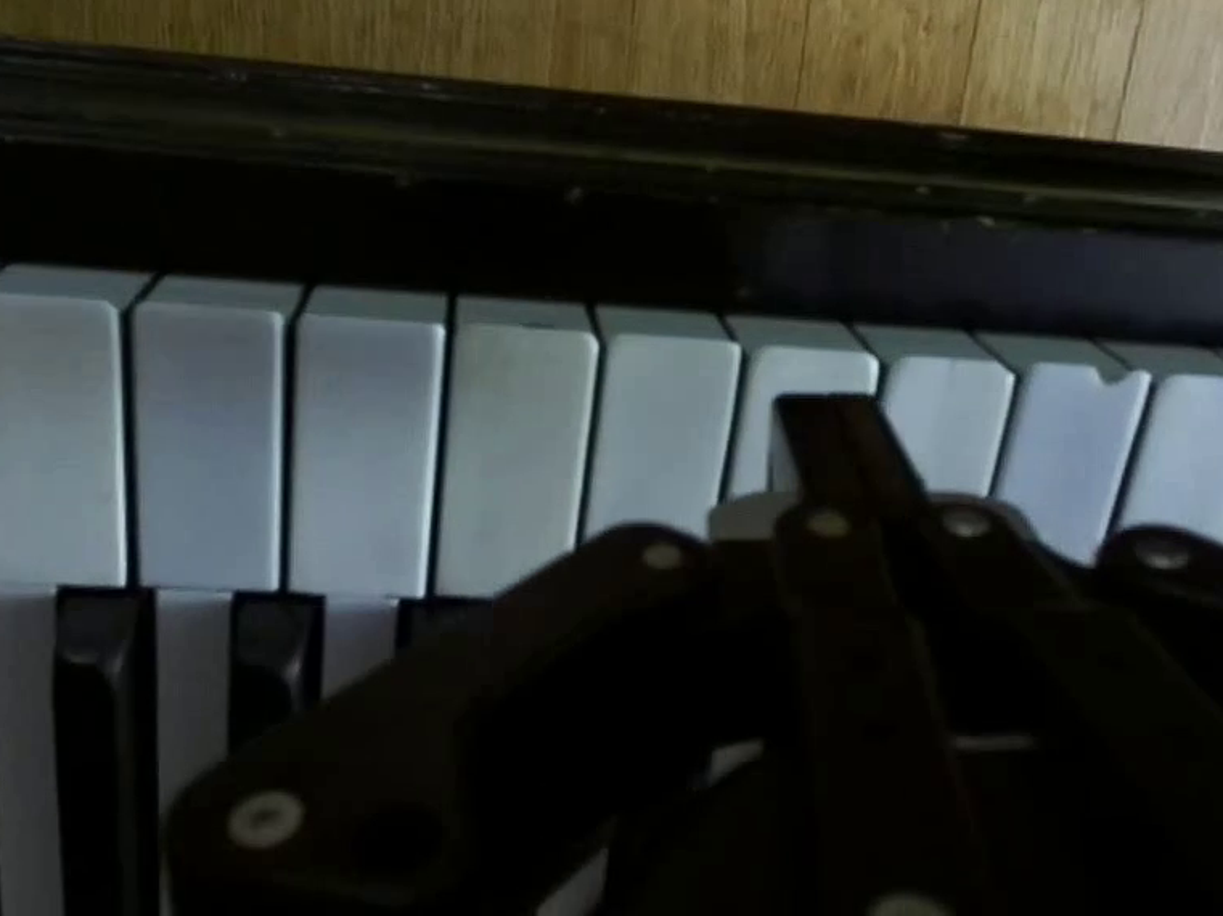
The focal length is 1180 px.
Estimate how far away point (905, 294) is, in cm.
20.3
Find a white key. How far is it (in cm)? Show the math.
Location: (521, 388)
Edges: (446, 443), (585, 456)
Apparent size = √((585 - 446)² + (456 - 443)²) = 140 px
Actual size ≈ 2.2 cm
Depth = focal length · actual size / apparent size = 1180 · 2.2 / 140 = 18.5 cm
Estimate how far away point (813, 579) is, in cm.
11.4
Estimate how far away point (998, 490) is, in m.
0.20
